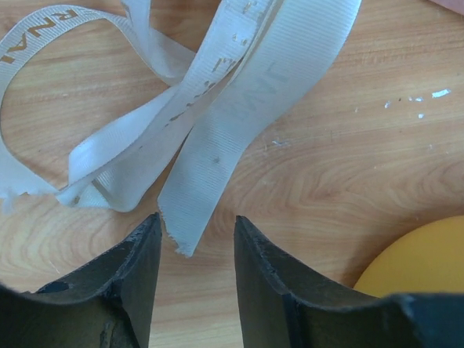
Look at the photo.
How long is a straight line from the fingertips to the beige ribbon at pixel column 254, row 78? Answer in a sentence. Distance is 6.8cm.
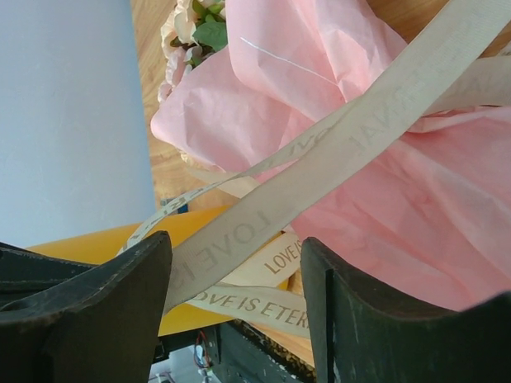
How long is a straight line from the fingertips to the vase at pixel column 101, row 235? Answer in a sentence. Distance is 20.1cm.
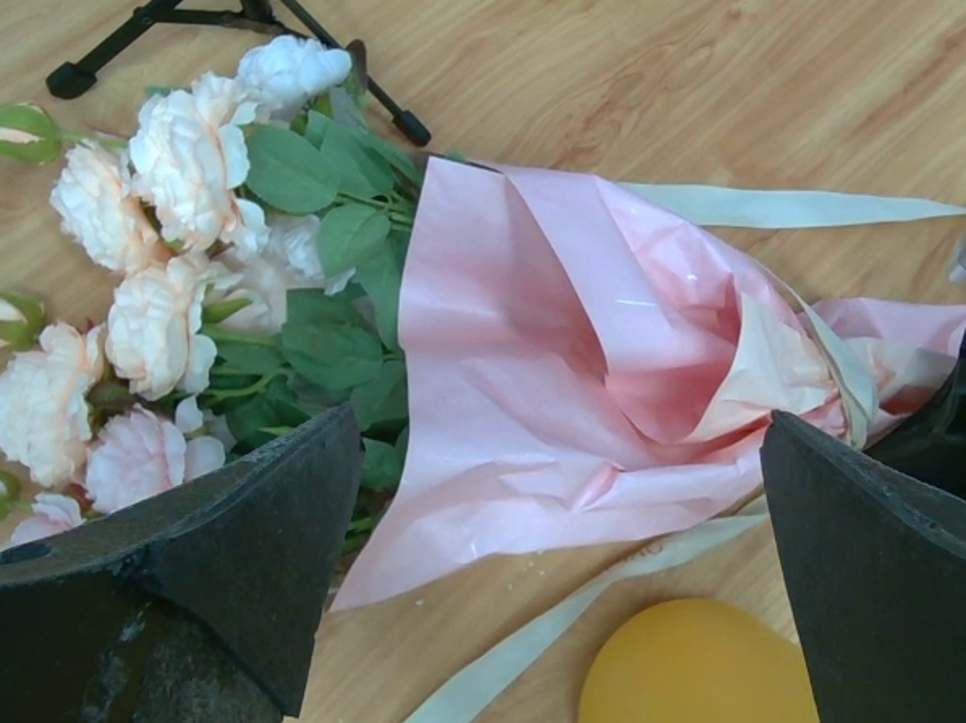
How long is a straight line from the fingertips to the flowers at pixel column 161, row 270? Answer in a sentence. Distance is 25.2cm.
